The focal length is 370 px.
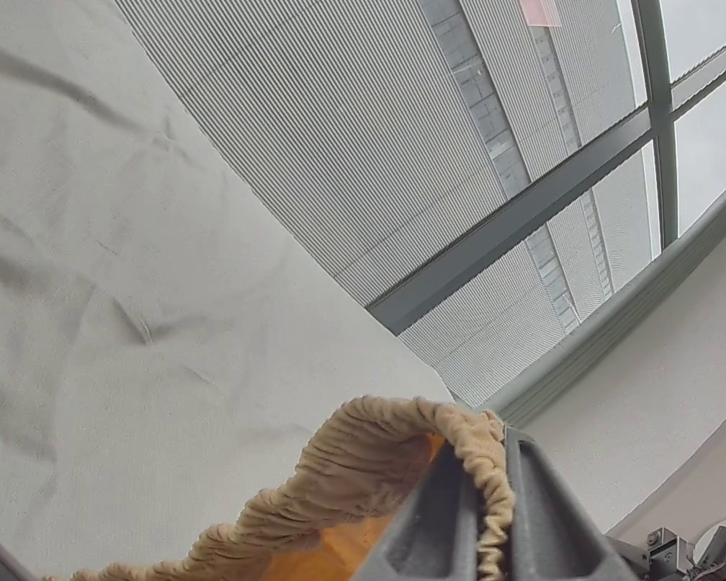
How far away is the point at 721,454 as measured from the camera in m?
1.607

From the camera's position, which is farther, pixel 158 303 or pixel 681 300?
pixel 681 300

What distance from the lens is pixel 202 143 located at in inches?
32.28

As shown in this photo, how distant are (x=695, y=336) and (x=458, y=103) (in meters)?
1.862

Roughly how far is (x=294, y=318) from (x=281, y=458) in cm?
32.9

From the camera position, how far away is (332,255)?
4.375ft

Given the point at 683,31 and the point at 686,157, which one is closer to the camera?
the point at 683,31

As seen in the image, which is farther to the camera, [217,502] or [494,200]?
[494,200]

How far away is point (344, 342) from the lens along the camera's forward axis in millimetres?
872

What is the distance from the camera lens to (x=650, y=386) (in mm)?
1604

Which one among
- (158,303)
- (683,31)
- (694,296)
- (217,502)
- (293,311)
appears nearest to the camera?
(217,502)

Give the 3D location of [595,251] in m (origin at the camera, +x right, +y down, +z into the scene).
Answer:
(1.127, -0.171, 1.573)

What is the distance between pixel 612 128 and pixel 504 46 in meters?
0.721

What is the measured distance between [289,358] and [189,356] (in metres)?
0.212

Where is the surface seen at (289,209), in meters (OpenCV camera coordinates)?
(-0.236, -0.249, 1.193)

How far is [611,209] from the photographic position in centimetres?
146.3

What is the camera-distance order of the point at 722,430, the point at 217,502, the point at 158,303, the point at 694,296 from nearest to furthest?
the point at 217,502
the point at 158,303
the point at 722,430
the point at 694,296

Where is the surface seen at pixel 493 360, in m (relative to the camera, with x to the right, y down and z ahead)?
(0.625, 0.361, 1.767)

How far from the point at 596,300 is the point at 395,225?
4.151ft

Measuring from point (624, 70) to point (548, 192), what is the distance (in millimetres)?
679

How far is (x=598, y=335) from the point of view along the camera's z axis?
1716 mm

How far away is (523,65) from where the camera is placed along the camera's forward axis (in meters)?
1.073

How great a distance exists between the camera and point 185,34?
838 mm
